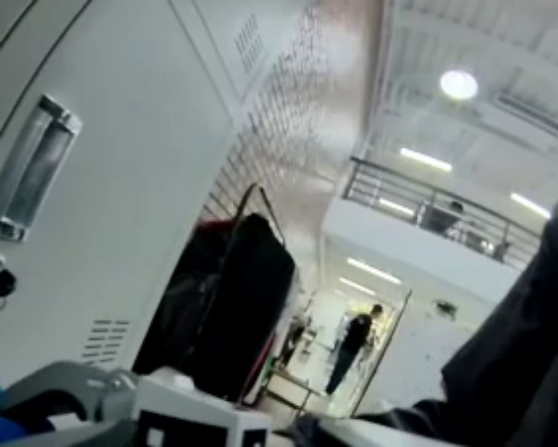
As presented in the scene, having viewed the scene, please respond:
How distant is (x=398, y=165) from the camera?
5.74 m

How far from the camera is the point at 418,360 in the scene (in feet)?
11.75

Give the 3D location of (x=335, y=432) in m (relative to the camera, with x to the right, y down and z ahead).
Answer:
(0.022, 0.071, 0.089)

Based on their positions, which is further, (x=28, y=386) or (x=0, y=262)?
(x=0, y=262)

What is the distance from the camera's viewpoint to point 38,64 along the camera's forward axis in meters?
0.16

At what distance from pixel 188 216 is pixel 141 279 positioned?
4.29 inches

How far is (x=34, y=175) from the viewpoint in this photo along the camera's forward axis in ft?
0.58

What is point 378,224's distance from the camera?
5.17 m

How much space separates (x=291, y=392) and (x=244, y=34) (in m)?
1.73

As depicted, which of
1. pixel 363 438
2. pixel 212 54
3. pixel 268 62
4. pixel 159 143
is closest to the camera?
pixel 363 438

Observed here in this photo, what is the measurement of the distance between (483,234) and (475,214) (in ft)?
1.22

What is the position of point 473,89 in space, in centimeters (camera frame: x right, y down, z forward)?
(309.7, -219.1, 441.9)

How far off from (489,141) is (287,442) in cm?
599.8

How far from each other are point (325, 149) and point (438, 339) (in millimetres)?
2874

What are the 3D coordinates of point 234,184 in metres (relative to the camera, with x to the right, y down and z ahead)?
(-0.223, -0.201, 1.530)

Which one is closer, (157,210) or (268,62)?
(157,210)

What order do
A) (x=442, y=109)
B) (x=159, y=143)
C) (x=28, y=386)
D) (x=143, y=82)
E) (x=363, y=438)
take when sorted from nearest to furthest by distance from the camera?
(x=363, y=438) → (x=28, y=386) → (x=143, y=82) → (x=159, y=143) → (x=442, y=109)

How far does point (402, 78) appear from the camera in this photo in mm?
4929

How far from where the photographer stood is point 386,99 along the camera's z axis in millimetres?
5338

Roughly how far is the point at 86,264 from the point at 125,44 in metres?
0.20

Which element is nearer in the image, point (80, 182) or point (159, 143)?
point (80, 182)

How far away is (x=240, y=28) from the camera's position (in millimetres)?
373

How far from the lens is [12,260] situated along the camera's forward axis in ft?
0.56
